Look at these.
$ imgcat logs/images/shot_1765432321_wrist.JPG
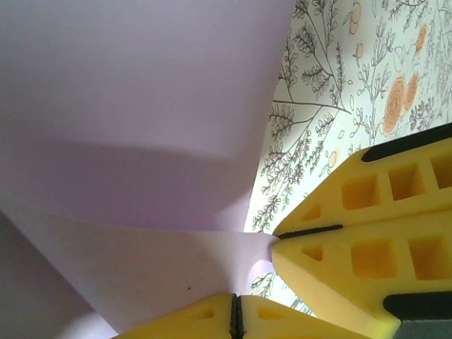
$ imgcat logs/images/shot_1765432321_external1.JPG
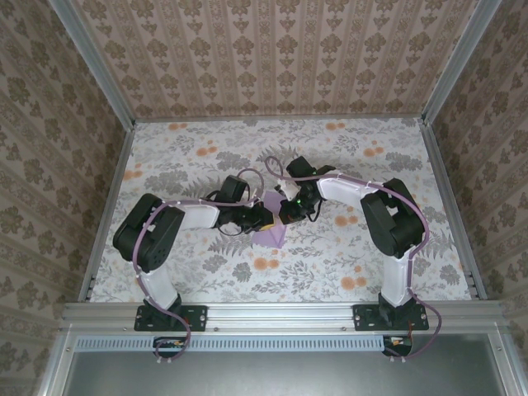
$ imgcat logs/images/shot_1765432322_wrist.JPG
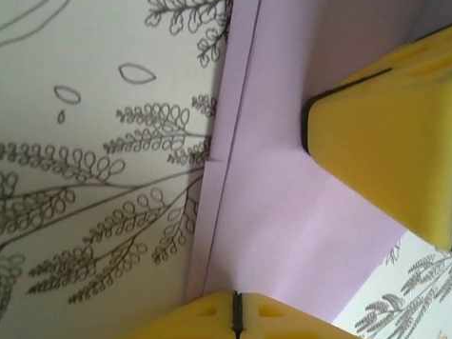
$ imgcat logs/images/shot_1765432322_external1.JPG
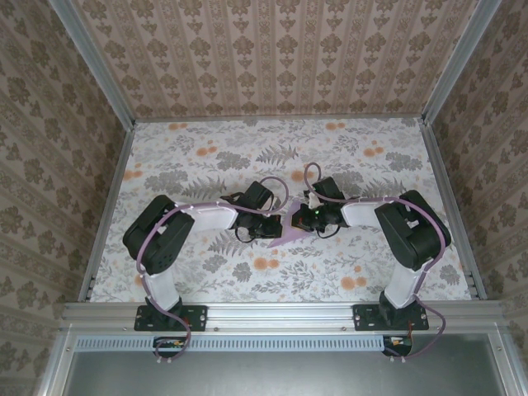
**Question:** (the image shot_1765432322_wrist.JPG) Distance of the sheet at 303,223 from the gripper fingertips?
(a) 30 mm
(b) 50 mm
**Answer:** (a)

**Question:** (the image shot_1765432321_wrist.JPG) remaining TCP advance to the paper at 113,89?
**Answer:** 9 mm

